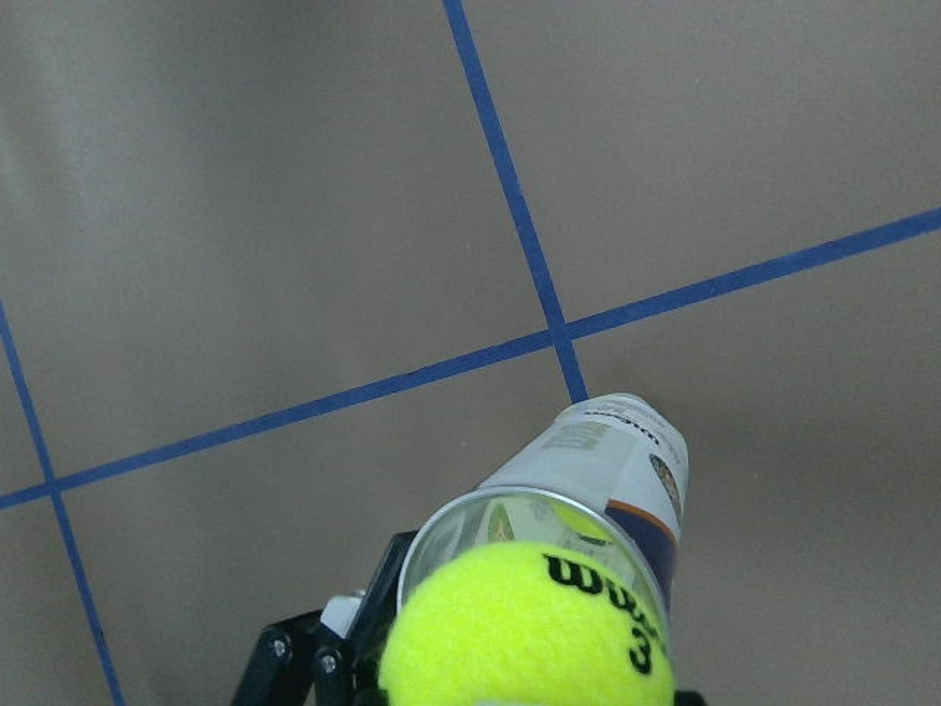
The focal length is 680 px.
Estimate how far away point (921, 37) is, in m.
0.325
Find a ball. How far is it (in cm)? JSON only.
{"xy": [515, 624], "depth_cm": 12.8}
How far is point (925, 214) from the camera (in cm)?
33.1
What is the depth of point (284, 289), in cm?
43.6
